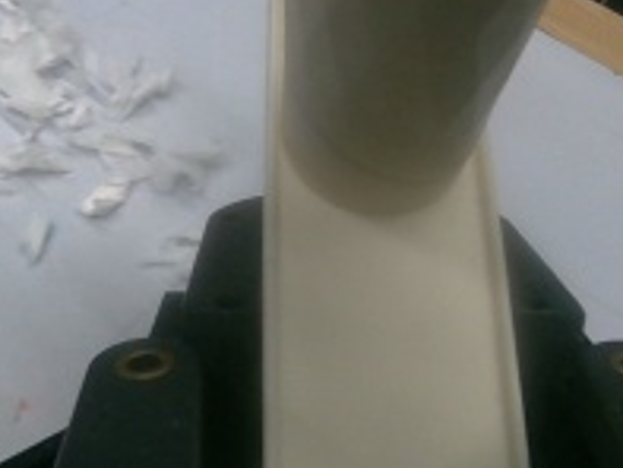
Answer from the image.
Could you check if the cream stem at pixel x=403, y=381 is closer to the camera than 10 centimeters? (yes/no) Yes
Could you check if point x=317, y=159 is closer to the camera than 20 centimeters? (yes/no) Yes
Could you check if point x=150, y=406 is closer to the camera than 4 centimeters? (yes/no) No
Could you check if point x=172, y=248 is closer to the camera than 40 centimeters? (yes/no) Yes
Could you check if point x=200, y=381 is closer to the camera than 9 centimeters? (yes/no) Yes
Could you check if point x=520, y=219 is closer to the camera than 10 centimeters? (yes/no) No
